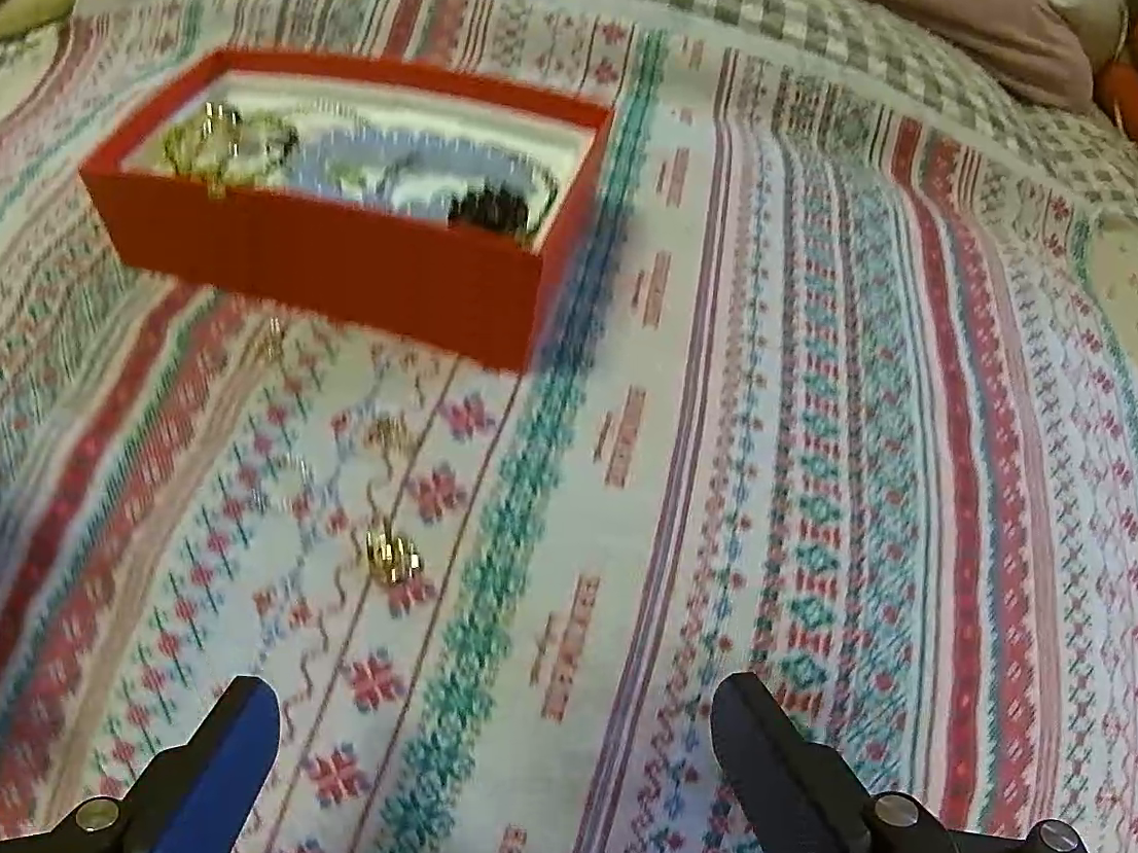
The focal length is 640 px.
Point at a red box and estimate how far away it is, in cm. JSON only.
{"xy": [329, 242], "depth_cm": 17.6}
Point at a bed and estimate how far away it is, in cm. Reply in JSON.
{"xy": [853, 428], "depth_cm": 20.3}
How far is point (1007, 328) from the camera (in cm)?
22.9
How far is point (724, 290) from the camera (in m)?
0.224
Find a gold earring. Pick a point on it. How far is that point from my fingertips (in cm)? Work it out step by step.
Where the fingertips would meet: pixel (501, 687), depth ≈ 12.9 cm
Gold earring: pixel (390, 559), depth ≈ 18.0 cm
Forward = object depth − fingertip depth = 18.0 − 12.9 = 5.1 cm
Right of the fingertips ≈ -3.1 cm
Down from the fingertips ≈ -2.3 cm
Total distance = √(forward² + right² + down²) = √(5.1² + (-3.1)² + (-2.3)²) = 6.4 cm
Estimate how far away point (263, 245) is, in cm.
18.6
